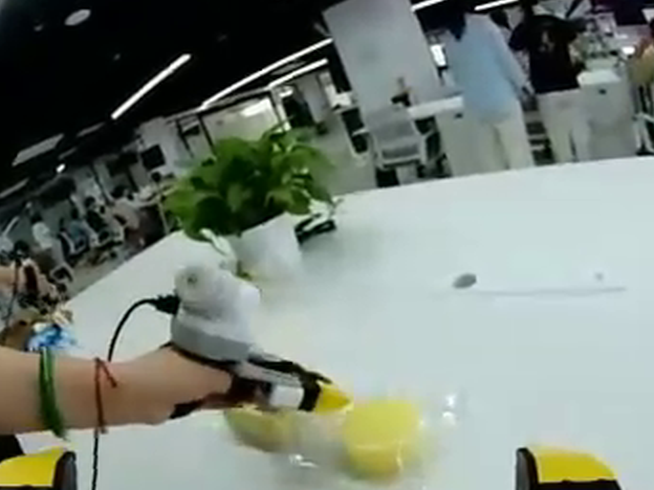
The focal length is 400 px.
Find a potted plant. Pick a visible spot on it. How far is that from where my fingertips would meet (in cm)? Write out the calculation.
Where the fingertips would meet: at (329, 443), depth ≈ 12.8 cm
Potted plant: at (243, 194), depth ≈ 75.8 cm
Ahead = object depth − fingertip depth = 75.8 − 12.8 = 63.0 cm
Right of the fingertips ≈ -11.0 cm
Down from the fingertips ≈ -21.8 cm
Total distance = √(ahead² + right² + down²) = √(63.0² + (-11.0)² + (-21.8)²) = 67.6 cm
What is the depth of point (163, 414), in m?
0.32
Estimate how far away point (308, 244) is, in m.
1.05
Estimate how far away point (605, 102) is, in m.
2.01
